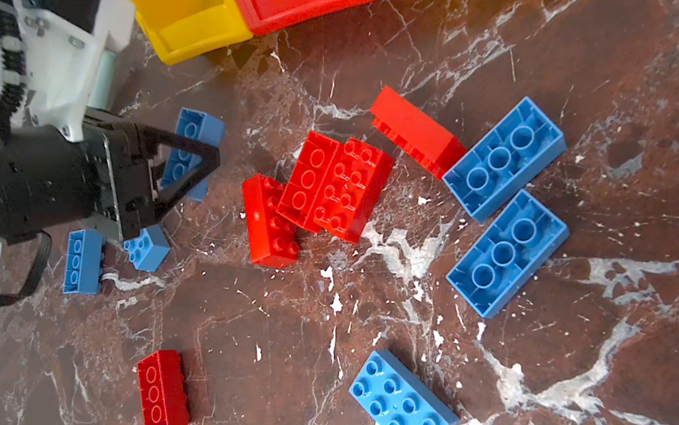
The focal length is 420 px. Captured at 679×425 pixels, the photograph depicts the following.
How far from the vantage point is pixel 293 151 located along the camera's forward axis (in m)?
0.370

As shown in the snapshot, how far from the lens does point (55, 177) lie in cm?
27.0

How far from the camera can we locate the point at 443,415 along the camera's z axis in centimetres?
23.6

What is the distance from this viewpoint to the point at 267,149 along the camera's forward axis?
0.387m

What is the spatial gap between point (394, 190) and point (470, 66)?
0.093m

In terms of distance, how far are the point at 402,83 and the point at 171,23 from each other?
0.258m

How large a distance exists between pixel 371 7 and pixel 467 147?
14.3cm

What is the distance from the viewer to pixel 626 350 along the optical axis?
20.4 centimetres

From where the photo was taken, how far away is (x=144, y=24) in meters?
0.431

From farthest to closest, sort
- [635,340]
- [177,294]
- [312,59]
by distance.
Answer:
[177,294] → [312,59] → [635,340]

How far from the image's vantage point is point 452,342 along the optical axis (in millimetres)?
258

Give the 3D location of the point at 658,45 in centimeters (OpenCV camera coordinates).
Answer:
(17.6, -8.6, 22.9)

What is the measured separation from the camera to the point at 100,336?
0.475m

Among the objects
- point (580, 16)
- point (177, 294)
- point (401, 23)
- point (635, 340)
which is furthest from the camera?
point (177, 294)

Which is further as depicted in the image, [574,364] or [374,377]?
[374,377]

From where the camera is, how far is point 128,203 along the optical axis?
11.29 inches

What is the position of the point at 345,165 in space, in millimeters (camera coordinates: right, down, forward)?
(5, -29, 308)

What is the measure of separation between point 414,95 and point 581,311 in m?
0.177

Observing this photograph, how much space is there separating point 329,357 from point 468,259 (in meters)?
0.127

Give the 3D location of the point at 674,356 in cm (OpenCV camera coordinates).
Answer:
(16.7, 6.7, 19.2)

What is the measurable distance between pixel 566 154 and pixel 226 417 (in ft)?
1.034

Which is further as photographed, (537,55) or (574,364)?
(537,55)

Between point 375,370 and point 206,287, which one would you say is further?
point 206,287
